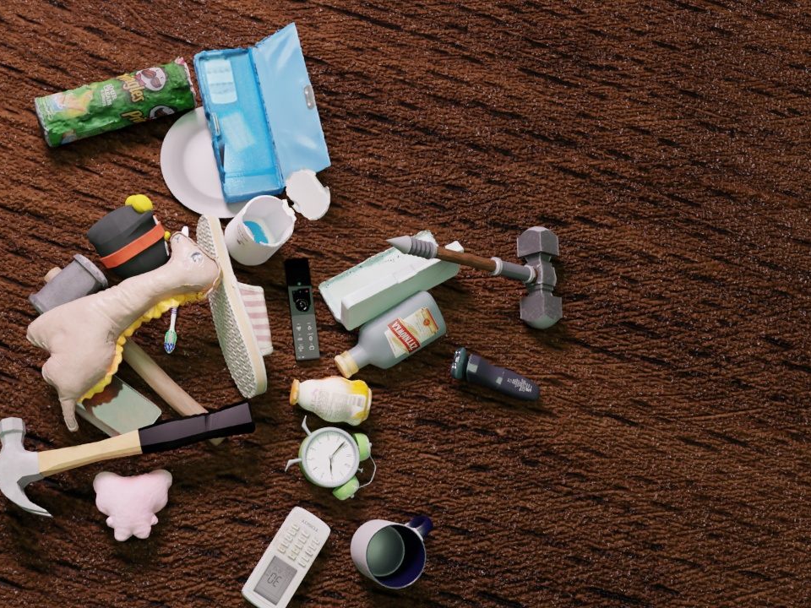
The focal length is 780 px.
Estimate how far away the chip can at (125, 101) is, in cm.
111.2
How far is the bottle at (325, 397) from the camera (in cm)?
106.8
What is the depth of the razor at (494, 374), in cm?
111.6
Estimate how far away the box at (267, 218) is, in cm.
106.8
